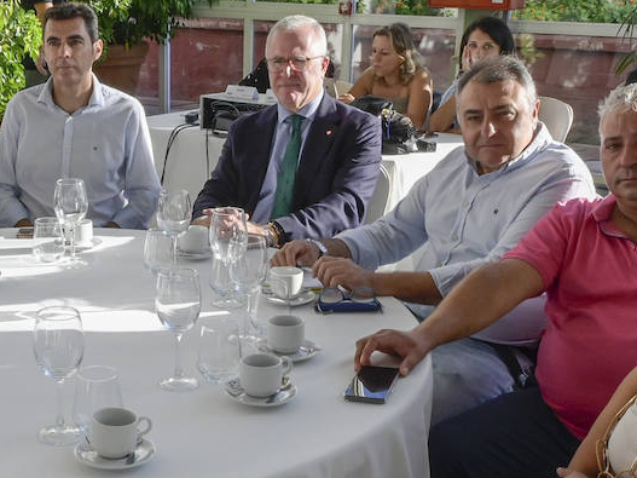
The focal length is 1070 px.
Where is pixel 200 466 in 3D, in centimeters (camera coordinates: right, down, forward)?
(-18, 35, 161)

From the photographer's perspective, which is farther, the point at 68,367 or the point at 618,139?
the point at 618,139

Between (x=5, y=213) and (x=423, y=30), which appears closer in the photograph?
(x=5, y=213)

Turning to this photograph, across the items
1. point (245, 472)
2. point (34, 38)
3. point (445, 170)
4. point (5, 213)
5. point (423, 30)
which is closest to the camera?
point (245, 472)

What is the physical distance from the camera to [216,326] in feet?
6.39

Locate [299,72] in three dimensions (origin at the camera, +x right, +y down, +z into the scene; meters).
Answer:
(-0.07, -0.56, 3.67)

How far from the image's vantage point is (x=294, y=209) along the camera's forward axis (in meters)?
3.74

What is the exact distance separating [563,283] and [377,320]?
498 millimetres

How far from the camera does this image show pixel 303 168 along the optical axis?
3.71 m

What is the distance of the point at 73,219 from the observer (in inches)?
112

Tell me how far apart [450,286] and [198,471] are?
56.1 inches

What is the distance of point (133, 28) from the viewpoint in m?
8.84

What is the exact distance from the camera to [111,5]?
7.96m

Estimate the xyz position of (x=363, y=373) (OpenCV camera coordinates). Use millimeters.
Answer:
(80, 251, 2023)

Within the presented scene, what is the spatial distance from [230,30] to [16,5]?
3.30 meters

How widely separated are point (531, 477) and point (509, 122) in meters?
1.04

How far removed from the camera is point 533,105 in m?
3.17

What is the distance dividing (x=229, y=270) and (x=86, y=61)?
201 centimetres

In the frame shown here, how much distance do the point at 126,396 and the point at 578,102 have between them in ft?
23.0

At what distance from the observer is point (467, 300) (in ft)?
8.24

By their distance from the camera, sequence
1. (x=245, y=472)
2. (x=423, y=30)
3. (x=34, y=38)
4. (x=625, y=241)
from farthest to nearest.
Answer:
(x=423, y=30) → (x=34, y=38) → (x=625, y=241) → (x=245, y=472)

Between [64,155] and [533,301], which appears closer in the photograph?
[533,301]

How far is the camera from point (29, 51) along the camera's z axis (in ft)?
23.1
